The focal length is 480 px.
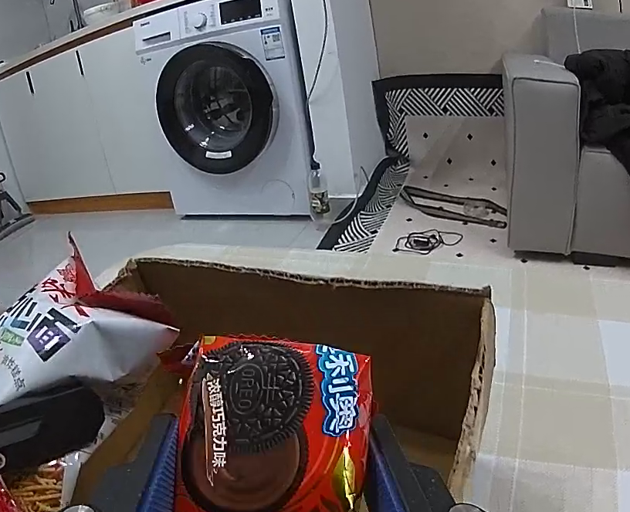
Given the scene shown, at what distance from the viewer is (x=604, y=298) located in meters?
0.378

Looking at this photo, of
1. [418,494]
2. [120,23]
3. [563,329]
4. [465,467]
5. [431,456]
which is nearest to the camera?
[418,494]

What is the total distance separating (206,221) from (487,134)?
4.466 feet

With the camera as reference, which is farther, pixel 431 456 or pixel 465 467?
pixel 431 456

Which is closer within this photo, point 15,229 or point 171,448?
point 171,448

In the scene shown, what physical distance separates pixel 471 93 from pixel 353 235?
2.923 feet

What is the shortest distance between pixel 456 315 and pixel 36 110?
2629 millimetres

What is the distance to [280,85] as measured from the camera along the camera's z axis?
169.3 centimetres

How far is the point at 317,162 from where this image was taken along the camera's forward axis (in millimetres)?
1923

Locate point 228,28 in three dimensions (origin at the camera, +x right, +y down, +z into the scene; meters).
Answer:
(-0.303, -0.866, 1.623)

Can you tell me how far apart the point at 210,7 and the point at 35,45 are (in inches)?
63.48

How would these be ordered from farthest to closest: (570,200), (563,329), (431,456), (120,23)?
(120,23) > (570,200) > (563,329) > (431,456)

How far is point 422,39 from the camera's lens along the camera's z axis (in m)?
2.048

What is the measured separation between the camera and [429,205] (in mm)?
1948

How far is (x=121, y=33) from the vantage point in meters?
1.811

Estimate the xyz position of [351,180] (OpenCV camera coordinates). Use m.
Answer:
(0.152, -0.310, 1.922)

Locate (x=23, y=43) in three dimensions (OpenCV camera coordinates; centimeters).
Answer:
(-175.4, -139.6, 232.9)

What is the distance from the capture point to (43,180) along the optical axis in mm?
2390

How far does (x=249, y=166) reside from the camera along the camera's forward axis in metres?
1.956

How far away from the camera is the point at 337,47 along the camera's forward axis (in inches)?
65.81

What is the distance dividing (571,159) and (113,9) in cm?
208.1

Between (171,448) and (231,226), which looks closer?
(171,448)

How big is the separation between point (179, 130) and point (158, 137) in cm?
23.1
